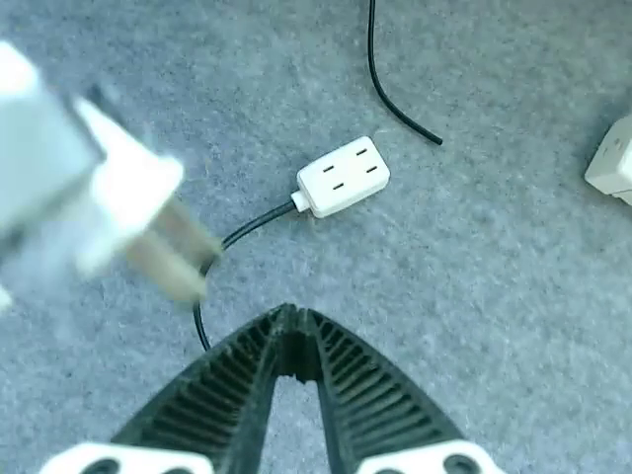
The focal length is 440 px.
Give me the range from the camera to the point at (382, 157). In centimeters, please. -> 28.0 centimeters
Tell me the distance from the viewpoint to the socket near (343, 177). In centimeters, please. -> 25.3 centimeters
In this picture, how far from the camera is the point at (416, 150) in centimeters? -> 28.3 centimeters
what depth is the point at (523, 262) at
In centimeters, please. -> 27.7 centimeters
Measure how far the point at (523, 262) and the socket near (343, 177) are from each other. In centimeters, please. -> 12.6 centimeters
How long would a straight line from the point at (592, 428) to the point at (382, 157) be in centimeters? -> 20.6 centimeters
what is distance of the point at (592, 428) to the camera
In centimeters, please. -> 26.6 centimeters
